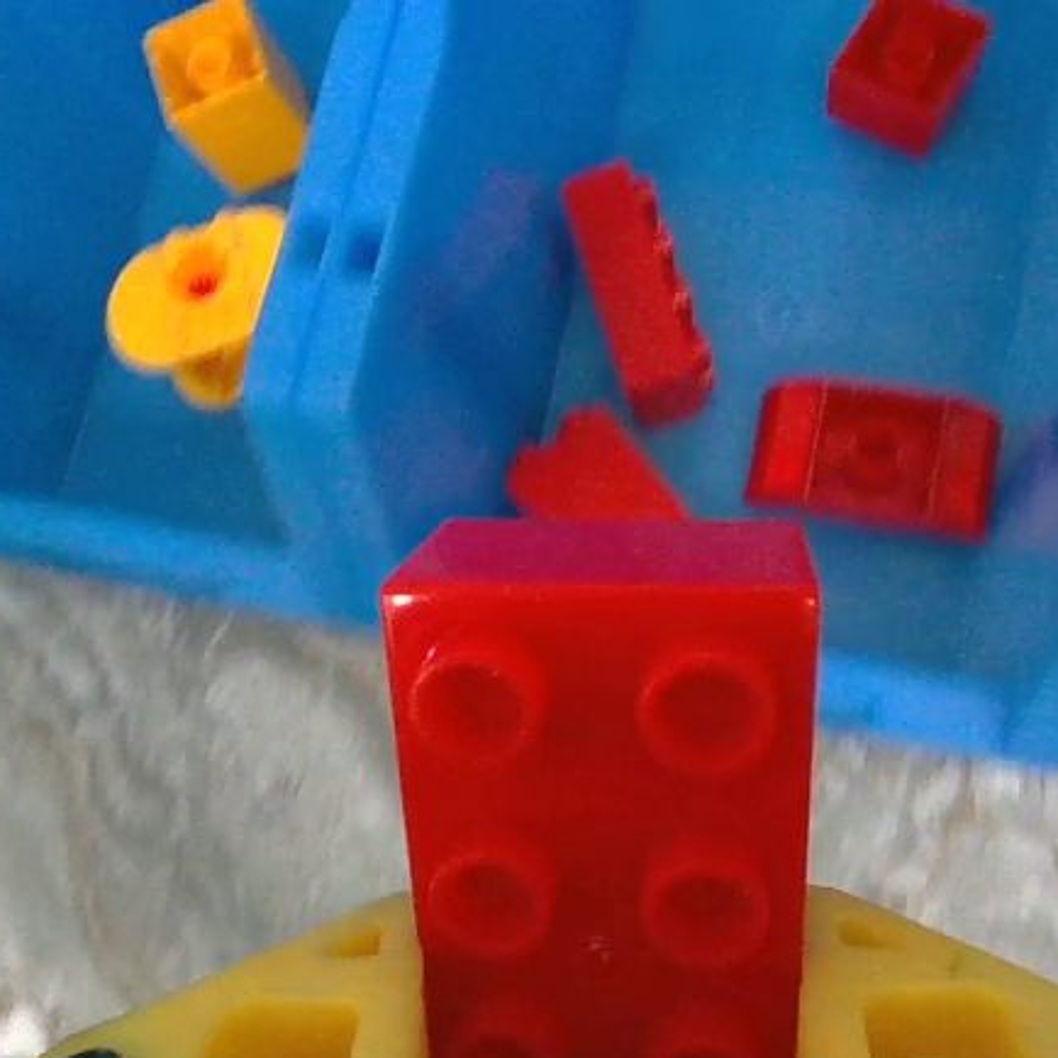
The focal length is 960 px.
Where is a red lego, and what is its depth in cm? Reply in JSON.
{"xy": [603, 681], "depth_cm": 6.4}
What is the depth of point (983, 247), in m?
0.264
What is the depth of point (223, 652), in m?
0.289
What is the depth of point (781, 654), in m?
0.063
